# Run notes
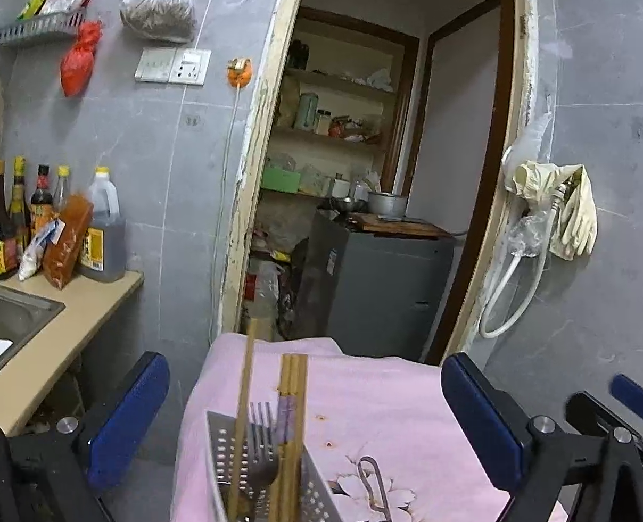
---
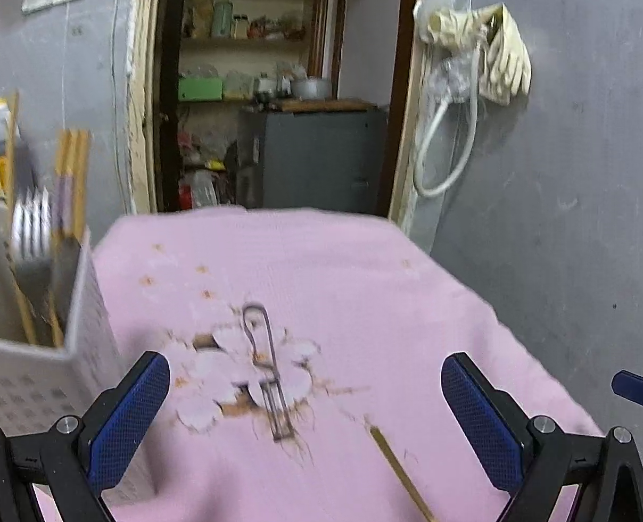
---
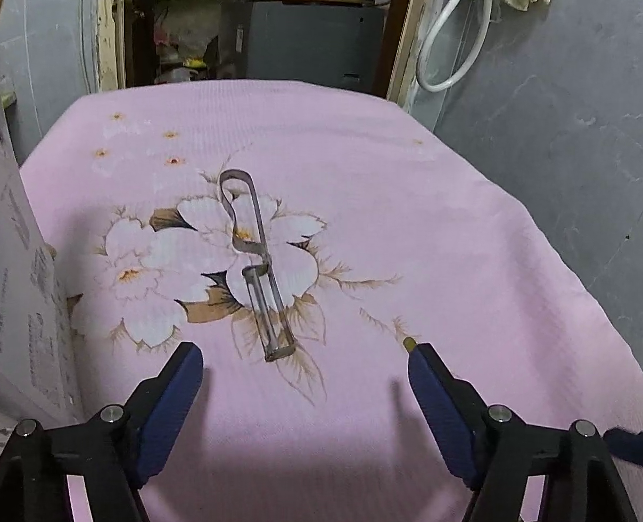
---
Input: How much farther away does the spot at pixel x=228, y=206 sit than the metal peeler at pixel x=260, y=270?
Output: 31 mm
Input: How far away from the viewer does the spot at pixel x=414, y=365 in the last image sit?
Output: 109 mm
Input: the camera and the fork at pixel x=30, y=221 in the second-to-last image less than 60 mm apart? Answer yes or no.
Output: No
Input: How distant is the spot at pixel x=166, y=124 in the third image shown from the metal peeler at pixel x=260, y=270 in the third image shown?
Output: 198 mm
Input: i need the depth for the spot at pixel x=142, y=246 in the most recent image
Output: 172 mm
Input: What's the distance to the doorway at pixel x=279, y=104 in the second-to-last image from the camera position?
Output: 1116 mm
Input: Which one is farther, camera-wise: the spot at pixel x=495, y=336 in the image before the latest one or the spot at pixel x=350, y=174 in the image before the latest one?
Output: The spot at pixel x=350, y=174 in the image before the latest one
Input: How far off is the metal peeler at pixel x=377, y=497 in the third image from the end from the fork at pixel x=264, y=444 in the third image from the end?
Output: 199 mm
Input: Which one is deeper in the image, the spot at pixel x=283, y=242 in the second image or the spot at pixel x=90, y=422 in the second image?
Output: The spot at pixel x=283, y=242 in the second image
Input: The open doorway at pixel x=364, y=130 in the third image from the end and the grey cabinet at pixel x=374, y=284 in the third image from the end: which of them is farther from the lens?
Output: The open doorway
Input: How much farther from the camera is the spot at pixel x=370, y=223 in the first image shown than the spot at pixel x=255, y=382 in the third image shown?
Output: 1104 mm
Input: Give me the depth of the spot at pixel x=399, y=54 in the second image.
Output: 795 mm
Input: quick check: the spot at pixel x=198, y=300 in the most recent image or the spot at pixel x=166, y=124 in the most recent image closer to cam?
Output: The spot at pixel x=198, y=300 in the most recent image
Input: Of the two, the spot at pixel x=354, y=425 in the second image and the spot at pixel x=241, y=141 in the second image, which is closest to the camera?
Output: The spot at pixel x=354, y=425 in the second image
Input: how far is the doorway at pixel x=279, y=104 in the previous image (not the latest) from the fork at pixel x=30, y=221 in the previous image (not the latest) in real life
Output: 1131 mm
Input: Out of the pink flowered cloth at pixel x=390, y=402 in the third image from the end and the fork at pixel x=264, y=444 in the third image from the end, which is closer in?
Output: The fork
